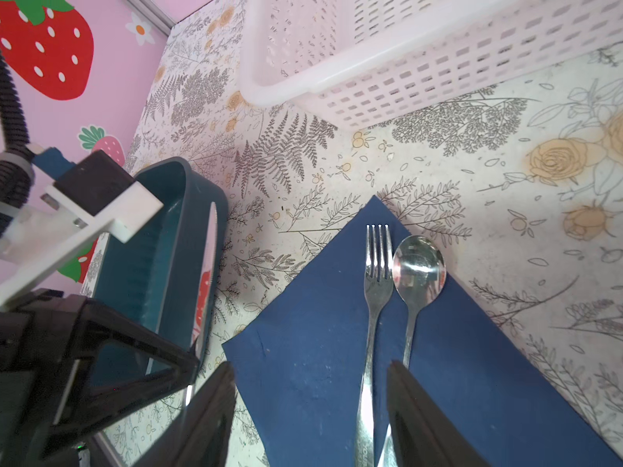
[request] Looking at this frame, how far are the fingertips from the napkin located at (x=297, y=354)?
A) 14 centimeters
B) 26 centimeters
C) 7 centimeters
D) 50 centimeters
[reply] A
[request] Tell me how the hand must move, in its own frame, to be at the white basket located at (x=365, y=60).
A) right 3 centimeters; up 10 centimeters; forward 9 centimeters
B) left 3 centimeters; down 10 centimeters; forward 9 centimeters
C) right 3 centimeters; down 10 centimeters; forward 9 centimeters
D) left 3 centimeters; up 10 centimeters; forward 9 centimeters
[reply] A
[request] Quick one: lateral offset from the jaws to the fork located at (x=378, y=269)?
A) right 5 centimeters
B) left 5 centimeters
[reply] A
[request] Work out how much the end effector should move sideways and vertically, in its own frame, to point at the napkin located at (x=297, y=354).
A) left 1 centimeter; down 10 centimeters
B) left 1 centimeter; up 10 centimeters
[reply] A
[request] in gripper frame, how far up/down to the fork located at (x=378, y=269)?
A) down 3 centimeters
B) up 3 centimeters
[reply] A
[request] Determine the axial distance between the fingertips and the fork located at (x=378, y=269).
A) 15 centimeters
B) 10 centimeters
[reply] B
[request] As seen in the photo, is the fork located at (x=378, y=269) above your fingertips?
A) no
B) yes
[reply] B
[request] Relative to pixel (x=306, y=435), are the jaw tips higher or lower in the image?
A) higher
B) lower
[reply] A
